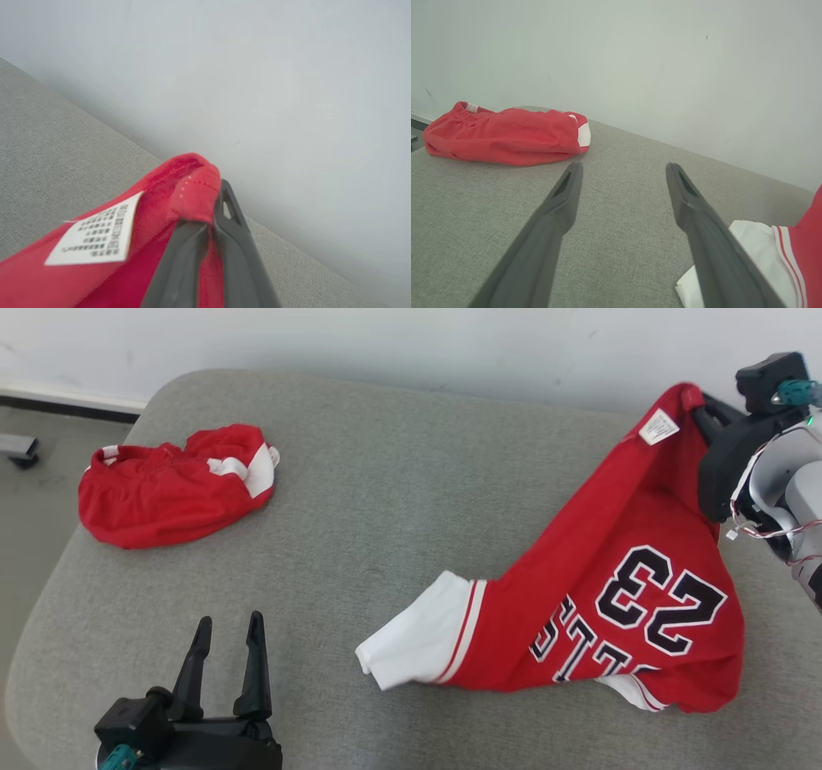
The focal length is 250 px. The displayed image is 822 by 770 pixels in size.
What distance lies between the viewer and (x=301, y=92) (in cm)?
35.6

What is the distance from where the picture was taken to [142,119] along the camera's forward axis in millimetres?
514

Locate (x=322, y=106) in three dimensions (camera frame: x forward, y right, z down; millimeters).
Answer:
(355, 169, -68)

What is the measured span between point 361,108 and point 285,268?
249mm

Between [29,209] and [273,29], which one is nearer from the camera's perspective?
[29,209]

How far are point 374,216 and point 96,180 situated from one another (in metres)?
0.45

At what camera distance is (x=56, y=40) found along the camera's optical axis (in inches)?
19.75

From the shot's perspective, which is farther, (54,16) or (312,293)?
(54,16)

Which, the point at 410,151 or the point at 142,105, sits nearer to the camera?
the point at 410,151

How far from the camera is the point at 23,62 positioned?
0.58m

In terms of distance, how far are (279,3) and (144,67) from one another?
24.5 cm

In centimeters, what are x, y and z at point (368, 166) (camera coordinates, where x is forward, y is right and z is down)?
(36.8, 25.1, 2.0)

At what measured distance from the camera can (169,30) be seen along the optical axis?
39.3cm

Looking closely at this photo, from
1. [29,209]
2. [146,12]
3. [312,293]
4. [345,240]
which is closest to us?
[29,209]

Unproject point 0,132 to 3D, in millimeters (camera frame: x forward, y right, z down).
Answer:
(340, -274, -28)

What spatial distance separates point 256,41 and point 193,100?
0.477ft

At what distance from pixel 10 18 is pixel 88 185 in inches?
18.05

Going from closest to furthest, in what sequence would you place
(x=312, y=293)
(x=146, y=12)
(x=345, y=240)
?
(x=312, y=293) → (x=146, y=12) → (x=345, y=240)

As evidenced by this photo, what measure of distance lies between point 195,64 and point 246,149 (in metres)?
0.17

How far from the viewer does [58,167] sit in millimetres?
332

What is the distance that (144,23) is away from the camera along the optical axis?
405 mm

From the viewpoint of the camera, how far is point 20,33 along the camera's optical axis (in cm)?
53.6

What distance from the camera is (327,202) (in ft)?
1.41
